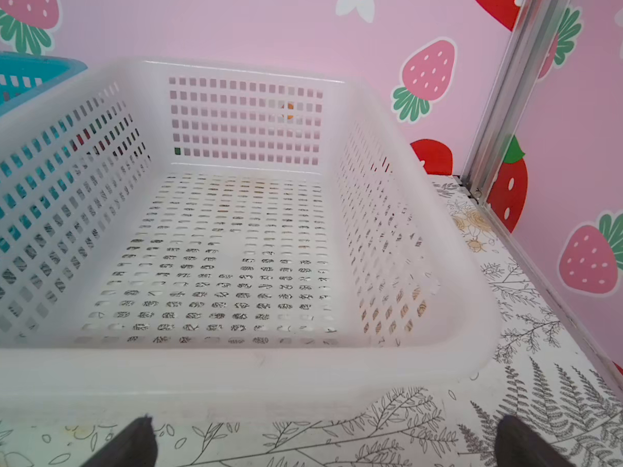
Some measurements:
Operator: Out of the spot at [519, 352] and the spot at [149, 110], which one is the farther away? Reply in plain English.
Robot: Comparing how far the spot at [519, 352] and the spot at [149, 110] are from the camera, the farther is the spot at [149, 110].
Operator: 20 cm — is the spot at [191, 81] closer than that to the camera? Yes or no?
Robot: no
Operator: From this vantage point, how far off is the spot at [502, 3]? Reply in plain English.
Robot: Relative to the camera, the spot at [502, 3] sits at a depth of 39.0 cm.
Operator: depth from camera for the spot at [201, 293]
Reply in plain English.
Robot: The range from the camera to the spot at [201, 293] is 26.1 cm.
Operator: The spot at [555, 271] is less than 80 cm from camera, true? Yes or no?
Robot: yes
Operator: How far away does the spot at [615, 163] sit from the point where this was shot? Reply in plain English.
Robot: The distance between the lens and the spot at [615, 163] is 29.8 cm.
